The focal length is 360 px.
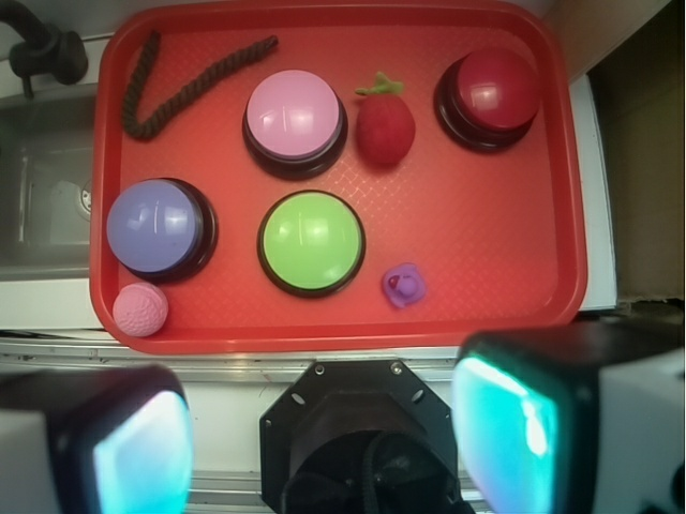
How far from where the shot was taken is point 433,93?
306mm

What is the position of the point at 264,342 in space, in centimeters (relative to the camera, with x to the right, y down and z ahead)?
(-4.8, 6.2, 27.4)

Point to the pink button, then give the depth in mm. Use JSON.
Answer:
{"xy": [295, 119], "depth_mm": 268}

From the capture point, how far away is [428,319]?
29.2cm

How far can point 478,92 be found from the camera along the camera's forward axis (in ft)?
0.92

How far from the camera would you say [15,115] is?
30.2 cm

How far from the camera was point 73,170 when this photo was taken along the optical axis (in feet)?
0.99

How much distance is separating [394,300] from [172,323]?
18.2 cm

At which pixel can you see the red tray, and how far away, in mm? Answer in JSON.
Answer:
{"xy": [556, 161], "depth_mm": 299}

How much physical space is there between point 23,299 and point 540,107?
49.6 cm

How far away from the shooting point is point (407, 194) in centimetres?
29.9

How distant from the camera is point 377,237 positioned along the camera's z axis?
0.30 metres

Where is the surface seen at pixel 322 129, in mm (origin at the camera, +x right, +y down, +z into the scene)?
(-3, -102, 268)

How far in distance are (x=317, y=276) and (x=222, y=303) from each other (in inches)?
3.33

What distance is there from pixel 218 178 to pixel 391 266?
0.535 ft

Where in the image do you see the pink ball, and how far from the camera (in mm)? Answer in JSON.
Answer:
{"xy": [140, 308], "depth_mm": 251}

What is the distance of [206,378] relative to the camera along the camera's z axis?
283 millimetres

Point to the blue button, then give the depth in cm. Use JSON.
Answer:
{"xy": [160, 225], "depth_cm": 25.3}
